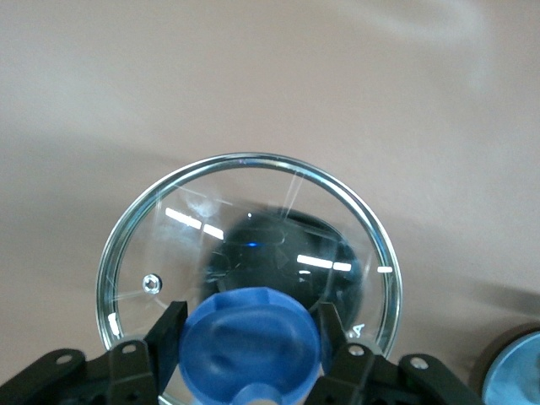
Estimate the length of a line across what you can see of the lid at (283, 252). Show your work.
Physical size ≈ 16.6 cm
Endpoints: (105, 248), (395, 256)
Size in pixels = √((395 − 105)² + (256 − 248)²) = 290 px
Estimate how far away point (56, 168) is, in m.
0.38
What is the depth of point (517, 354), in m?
0.43
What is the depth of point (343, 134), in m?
0.40
